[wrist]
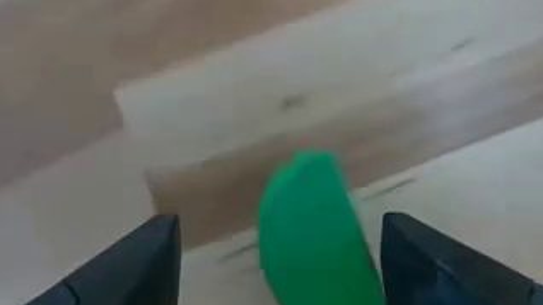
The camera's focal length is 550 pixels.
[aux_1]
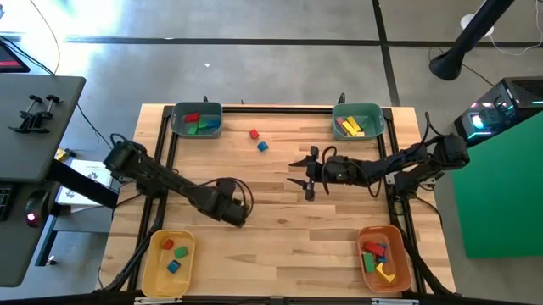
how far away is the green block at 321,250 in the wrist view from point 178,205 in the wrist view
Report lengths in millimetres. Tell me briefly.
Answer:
About 46mm apart.
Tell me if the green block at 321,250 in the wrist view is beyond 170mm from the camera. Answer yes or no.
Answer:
No
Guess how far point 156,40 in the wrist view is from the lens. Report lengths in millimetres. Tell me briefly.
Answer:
Around 141mm.
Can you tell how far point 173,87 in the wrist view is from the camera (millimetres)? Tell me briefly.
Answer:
Looks like 141mm.
